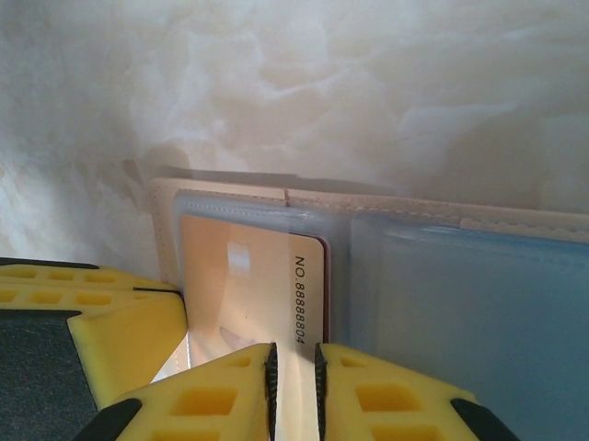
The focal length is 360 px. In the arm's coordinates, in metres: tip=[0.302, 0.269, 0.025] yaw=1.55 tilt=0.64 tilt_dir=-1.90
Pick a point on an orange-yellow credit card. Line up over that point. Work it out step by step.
Orange-yellow credit card: pixel (256, 280)
Going straight down, the gripper lands at: (309, 350)
Error right in the image ≈ -0.018 m
Error up in the image ≈ 0.016 m
Image right, in the arm's axes = (cos(yaw), sin(yaw)) = (cos(1.55), sin(1.55)) = (0.021, 1.000)
Image up, in the arm's axes = (-sin(yaw), cos(yaw)) = (-1.000, 0.021)
Move = error right × image right + error up × image up = -0.018 × (0.021, 1.000) + 0.016 × (-1.000, 0.021) = (-0.016, -0.018) m
New position = tip + move = (0.302, 0.269) + (-0.016, -0.018) = (0.286, 0.251) m
Length of the move = √((-0.016)² + (-0.018)²) = 0.024 m
Already lined up (within 0.02 m)? 0.024 ≥ 0.02, so no
